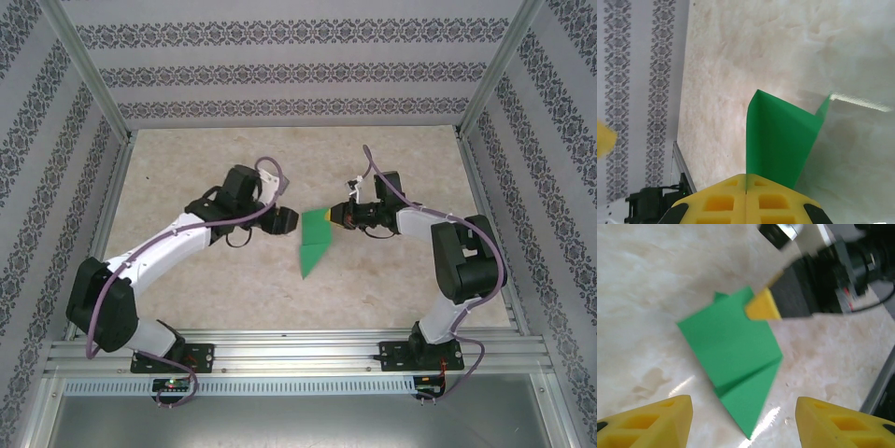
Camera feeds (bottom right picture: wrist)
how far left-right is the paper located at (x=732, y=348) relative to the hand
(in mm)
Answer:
left: 14 millimetres
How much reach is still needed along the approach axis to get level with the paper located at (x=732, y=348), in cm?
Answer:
11.7 centimetres
